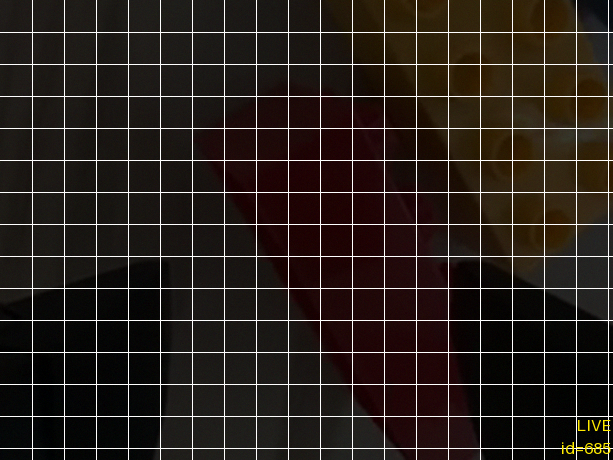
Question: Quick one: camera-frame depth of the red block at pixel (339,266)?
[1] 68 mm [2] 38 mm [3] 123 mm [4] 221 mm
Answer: 3

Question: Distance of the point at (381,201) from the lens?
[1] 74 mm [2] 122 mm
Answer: 2

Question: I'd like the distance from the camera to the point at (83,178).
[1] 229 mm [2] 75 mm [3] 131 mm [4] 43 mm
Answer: 3

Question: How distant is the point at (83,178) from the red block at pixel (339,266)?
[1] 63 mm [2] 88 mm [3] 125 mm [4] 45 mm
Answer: 4

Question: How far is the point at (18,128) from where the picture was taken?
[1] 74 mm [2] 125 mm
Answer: 2

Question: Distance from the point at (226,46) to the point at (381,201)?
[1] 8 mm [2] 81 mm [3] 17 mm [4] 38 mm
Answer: 4

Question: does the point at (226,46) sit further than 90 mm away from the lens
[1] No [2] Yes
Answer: 2

